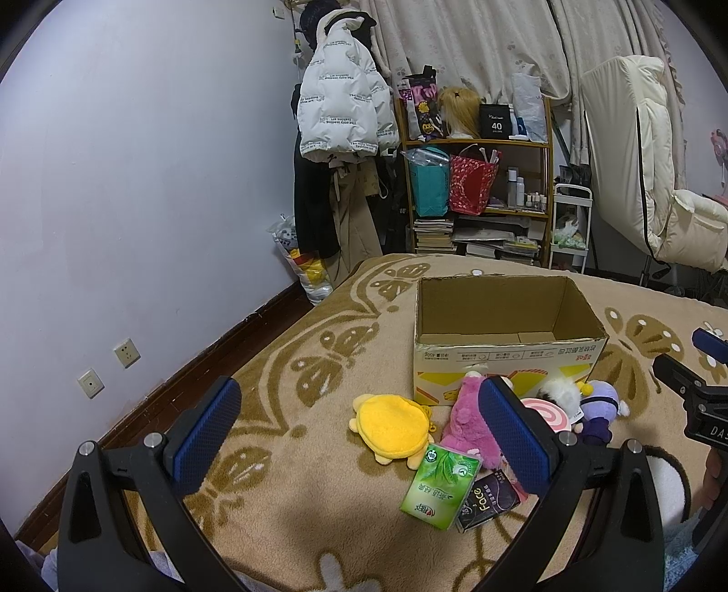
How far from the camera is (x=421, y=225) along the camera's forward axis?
4.193 ft

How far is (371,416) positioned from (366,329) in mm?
236

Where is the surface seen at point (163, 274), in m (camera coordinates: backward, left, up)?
(-0.893, 0.761, 0.087)

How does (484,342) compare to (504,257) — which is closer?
(484,342)

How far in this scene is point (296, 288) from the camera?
5.016 feet

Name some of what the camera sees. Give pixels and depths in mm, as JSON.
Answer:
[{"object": "green tissue pack", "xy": [439, 487], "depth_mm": 197}, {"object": "yellow turtle plush", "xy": [391, 426], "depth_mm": 275}, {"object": "black tissue pack", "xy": [488, 500], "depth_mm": 196}]

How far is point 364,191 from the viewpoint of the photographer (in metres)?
1.253

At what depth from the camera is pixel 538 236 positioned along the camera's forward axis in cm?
113.7

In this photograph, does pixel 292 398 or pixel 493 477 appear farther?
pixel 292 398

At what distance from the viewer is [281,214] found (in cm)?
134.9

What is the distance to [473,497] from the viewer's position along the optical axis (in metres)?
0.204

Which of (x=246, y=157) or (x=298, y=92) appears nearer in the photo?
(x=298, y=92)

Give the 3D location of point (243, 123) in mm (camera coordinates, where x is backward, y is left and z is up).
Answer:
(-1044, 544, 808)

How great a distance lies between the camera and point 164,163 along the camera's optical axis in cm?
79.6

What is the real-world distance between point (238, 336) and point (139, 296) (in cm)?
52.1

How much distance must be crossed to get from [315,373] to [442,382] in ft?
0.685

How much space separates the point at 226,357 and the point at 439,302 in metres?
1.092

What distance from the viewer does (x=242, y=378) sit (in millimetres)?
434
